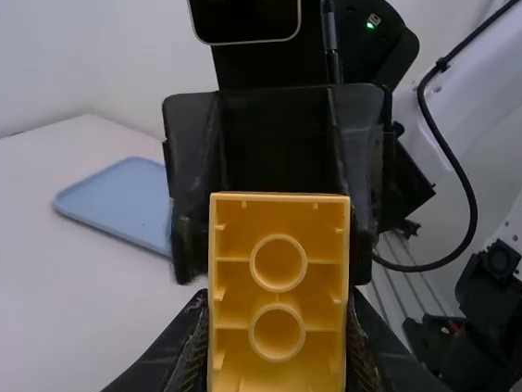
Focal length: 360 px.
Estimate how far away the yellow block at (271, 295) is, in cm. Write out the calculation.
Real size ≈ 3.2 cm
Endpoints: (210, 295), (347, 295)
Size in the image = 347 − 210 = 137 px
Depth = focal length × real size ÷ size in the image = 360 × 3.2 ÷ 137 = 8.4 cm
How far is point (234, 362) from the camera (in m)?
0.086
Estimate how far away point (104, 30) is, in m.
0.794
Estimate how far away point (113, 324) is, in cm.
35.7
